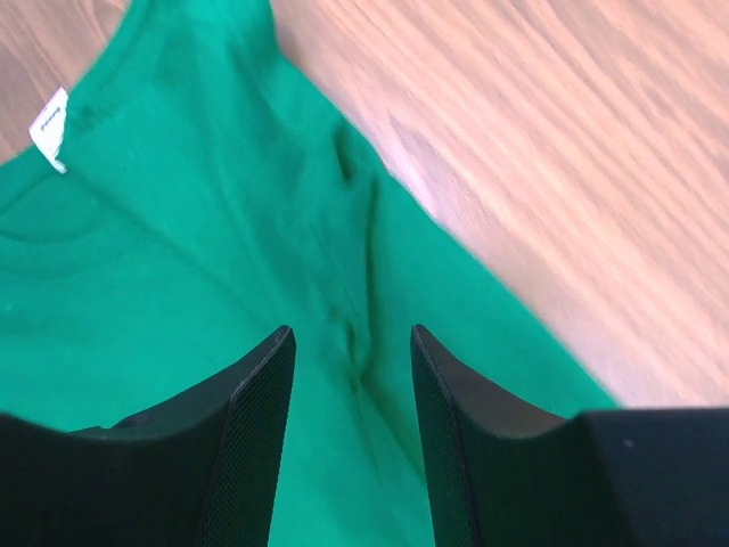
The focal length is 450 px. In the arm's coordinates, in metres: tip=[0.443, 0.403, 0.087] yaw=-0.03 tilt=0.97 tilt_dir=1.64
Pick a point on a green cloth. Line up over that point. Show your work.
Green cloth: pixel (221, 211)
Going straight down, the gripper lands at: (373, 330)
Gap right in the image ≈ -0.074 m
Gap up in the image ≈ 0.058 m
Image right, in the arm's axes = (cos(yaw), sin(yaw)) = (cos(-0.03), sin(-0.03)) = (1.000, -0.030)
Image up, in the arm's axes = (-sin(yaw), cos(yaw)) = (0.030, 1.000)
Move = gap right · image right + gap up · image up = -0.074 · (1.000, -0.030) + 0.058 · (0.030, 1.000) = (-0.072, 0.060) m
Target = tip + move = (0.443, 0.403) + (-0.072, 0.060) = (0.371, 0.463) m
Length of the move = √((-0.072)² + 0.060²) = 0.094 m
Already lined up (within 0.02 m)? 0.094 ≥ 0.02, so no
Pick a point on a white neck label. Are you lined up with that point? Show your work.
White neck label: pixel (47, 130)
Going straight down, the gripper lands at: (373, 330)
Gap right in the image ≈ -0.171 m
Gap up in the image ≈ 0.105 m
Image right, in the arm's axes = (cos(yaw), sin(yaw)) = (cos(-0.03), sin(-0.03)) = (1.000, -0.030)
Image up, in the arm's axes = (-sin(yaw), cos(yaw)) = (0.030, 1.000)
Move = gap right · image right + gap up · image up = -0.171 · (1.000, -0.030) + 0.105 · (0.030, 1.000) = (-0.168, 0.110) m
Target = tip + move = (0.443, 0.403) + (-0.168, 0.110) = (0.275, 0.513) m
Length of the move = √((-0.168)² + 0.110²) = 0.201 m
Lined up (within 0.02 m)? 0.201 ≥ 0.02, so no
